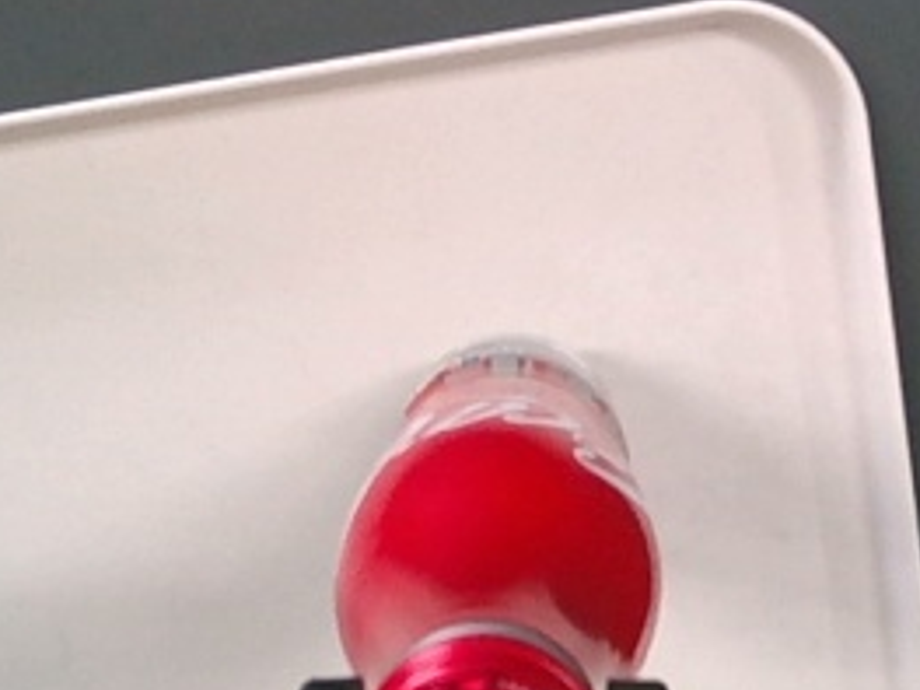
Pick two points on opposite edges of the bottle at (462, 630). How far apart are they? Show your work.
Physical size ~ 4.4 cm
Endpoints: (338, 600), (630, 672)
Size in the image = sqrt((630 - 338)**2 + (672 - 600)**2) = 301 px
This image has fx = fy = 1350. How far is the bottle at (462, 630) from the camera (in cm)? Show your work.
Depth = focal length * physical size / size in the image = 1350 * 4.4 / 301 = 19.7 cm
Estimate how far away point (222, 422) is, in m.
0.35
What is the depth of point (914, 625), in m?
0.36
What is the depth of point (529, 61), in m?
0.33
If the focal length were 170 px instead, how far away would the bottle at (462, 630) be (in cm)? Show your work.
Depth = focal length * physical size / size in the image = 170 * 4.4 / 301 = 2.5 cm
